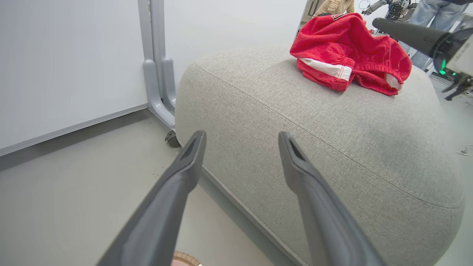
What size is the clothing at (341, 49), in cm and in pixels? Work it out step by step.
Actual size ≈ 21.5 cm
Opposite edges: (300, 29), (403, 81)
Apparent size = √((403 - 300)² + (81 - 29)²) = 115 px
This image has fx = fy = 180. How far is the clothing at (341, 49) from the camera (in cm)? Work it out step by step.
Distance = focal length · actual size / apparent size = 180 · 21.5 / 115 = 33.7 cm
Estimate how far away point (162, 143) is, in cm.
62.7
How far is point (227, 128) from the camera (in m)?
0.33
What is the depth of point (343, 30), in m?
0.31
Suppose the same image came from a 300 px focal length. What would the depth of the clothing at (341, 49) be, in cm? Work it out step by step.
Distance = focal length · actual size / apparent size = 300 · 21.5 / 115 = 56.1 cm
